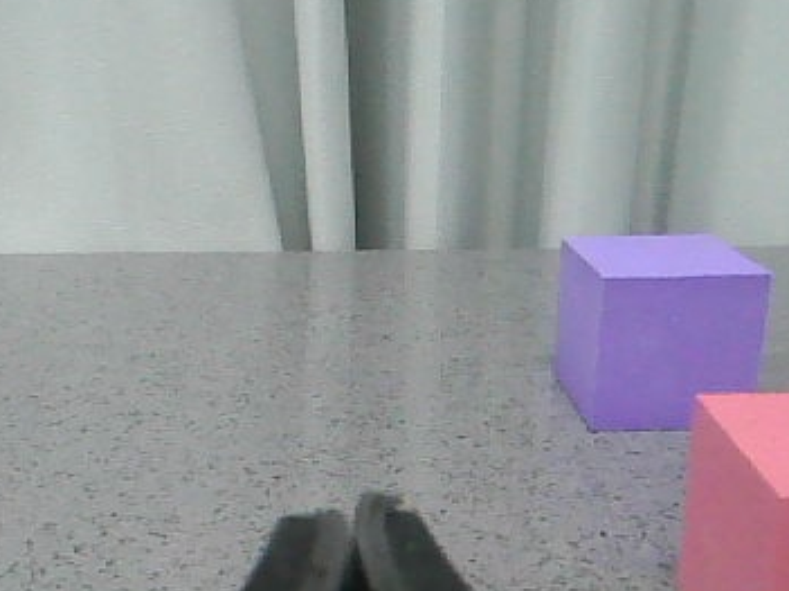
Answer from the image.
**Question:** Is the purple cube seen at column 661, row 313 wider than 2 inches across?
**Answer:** yep

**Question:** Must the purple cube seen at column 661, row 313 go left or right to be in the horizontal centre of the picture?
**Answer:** left

